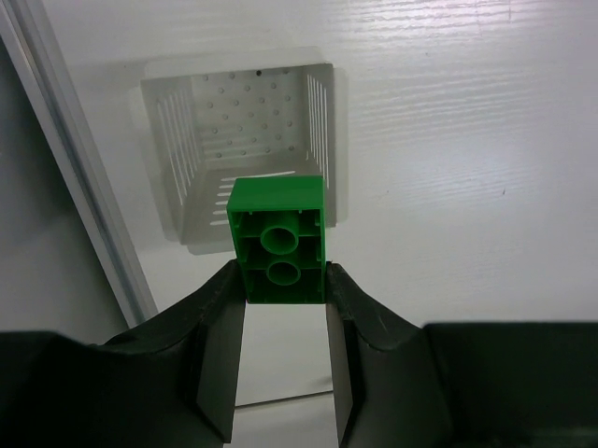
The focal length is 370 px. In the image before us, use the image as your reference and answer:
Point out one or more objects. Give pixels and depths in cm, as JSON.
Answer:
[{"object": "white basket", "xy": [177, 159], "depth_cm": 18.2}]

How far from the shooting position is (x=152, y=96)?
148 millimetres

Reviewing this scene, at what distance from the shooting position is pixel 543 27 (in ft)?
0.799

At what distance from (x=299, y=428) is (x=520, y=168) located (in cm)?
34.4

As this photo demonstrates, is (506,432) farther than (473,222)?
No

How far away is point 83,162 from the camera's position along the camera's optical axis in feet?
0.849

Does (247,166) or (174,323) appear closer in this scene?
(174,323)

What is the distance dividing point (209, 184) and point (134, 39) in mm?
97

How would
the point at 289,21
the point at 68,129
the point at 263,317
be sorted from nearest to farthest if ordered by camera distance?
the point at 289,21 < the point at 68,129 < the point at 263,317

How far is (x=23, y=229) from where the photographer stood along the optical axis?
272 mm

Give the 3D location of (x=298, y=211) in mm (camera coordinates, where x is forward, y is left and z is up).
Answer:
(130, 1, 5)

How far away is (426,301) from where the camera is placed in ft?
1.138

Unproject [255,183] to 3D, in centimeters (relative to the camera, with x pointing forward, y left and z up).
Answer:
(12.8, 1.6, 1.4)

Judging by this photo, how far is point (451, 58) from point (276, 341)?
27.7 centimetres

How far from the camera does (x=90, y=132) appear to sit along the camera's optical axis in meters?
0.246

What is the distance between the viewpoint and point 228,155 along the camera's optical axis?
25.7 centimetres

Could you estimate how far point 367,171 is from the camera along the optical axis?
0.278 metres

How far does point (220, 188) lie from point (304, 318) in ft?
0.535
